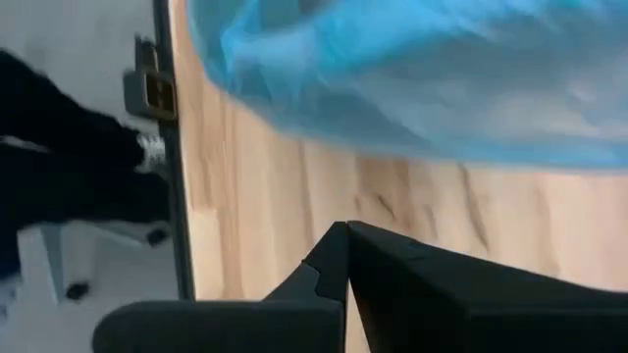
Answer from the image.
In camera coordinates, pixel [78, 57] has a depth of 127 cm.
The estimated distance from pixel [535, 266] to pixel [371, 274] is 30 cm.
Relative to the camera, pixel [68, 19] sits at a depth of 128 cm.
How much farther pixel [25, 294] is than pixel [371, 274] from the camera: 114 cm.
